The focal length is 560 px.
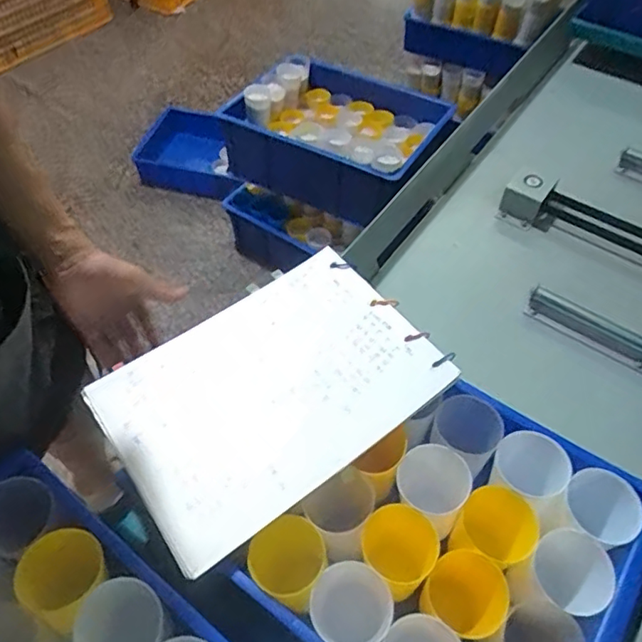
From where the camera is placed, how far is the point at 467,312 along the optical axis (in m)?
0.879

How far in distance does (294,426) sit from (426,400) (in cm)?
12.2

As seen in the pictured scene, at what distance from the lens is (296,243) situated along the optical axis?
1379 millimetres

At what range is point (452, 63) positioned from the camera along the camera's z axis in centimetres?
152.6

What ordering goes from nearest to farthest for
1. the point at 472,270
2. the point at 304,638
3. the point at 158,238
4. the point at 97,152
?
the point at 304,638
the point at 472,270
the point at 158,238
the point at 97,152

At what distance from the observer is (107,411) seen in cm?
51.5

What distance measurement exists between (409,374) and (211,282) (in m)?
1.070

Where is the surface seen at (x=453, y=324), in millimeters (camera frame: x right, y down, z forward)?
(214, 6, 907)

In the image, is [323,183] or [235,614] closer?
[235,614]

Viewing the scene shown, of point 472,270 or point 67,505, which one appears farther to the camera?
point 472,270

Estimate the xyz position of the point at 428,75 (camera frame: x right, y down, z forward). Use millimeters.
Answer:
(305, -695, 1586)

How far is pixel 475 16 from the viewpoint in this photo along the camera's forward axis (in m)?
1.353

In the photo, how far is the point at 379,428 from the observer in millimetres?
494

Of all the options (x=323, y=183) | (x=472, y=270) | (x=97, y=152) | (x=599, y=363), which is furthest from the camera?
(x=97, y=152)

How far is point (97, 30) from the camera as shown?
201.9cm

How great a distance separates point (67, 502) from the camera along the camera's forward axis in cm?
46.4

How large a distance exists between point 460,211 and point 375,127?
49.7cm

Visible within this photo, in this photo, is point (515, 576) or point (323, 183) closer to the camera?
point (515, 576)

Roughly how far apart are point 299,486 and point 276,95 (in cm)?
105.1

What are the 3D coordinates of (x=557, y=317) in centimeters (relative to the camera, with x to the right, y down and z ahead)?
(32.0, -0.4, 75.8)

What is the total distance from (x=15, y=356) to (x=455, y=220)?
67.3 cm

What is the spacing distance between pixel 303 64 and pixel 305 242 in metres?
0.417

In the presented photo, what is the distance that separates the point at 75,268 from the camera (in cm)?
51.1
